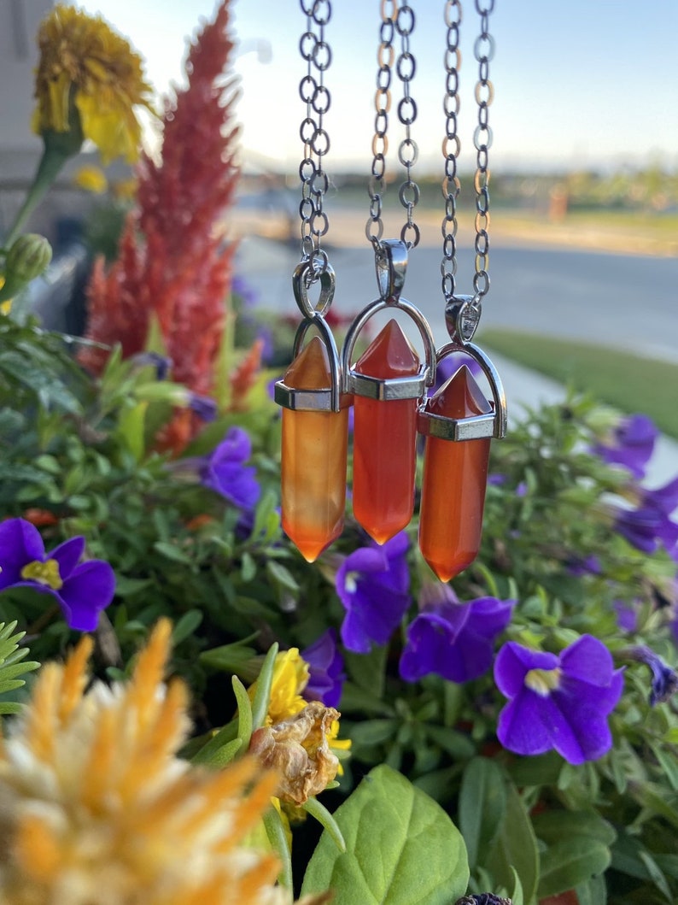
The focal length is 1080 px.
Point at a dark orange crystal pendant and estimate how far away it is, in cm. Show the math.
Position in the image: (312, 426)
Endpoints: (307, 261), (312, 559)
Apparent size = sqrt((312 - 307)^2 + (559 - 261)^2) = 298 px
Actual size ≈ 5.4 cm
Distance from the camera = focal length * actual size / apparent size = 1080 * 5.4 / 298 = 19.6 cm
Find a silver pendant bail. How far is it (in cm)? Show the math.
Position in the image: (390, 267)
Endpoints: (389, 300), (391, 239)
Apparent size = sqrt((391 - 389)^2 + (300 - 239)^2) = 61 px
Actual size ≈ 1.1 cm
Distance from the camera = focal length * actual size / apparent size = 1080 * 1.1 / 61 = 19.5 cm
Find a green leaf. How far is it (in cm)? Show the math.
Position in the image: (481, 807)
Endpoints: (472, 869), (484, 757)
Apparent size = sqrt((484 - 472)^2 + (869 - 757)^2) = 113 px
Actual size ≈ 2.3 cm
Distance from the camera = focal length * actual size / apparent size = 1080 * 2.3 / 113 = 22.0 cm
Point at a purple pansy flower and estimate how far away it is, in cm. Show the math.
Position in the image: (558, 699)
Endpoints: (502, 693), (618, 699)
Apparent size = sqrt((618 - 502)^2 + (699 - 693)^2) = 116 px
Actual size ≈ 2.4 cm
Distance from the camera = focal length * actual size / apparent size = 1080 * 2.4 / 116 = 22.3 cm
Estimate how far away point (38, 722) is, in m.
0.123
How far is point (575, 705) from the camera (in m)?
0.222
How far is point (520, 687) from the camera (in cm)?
22.5
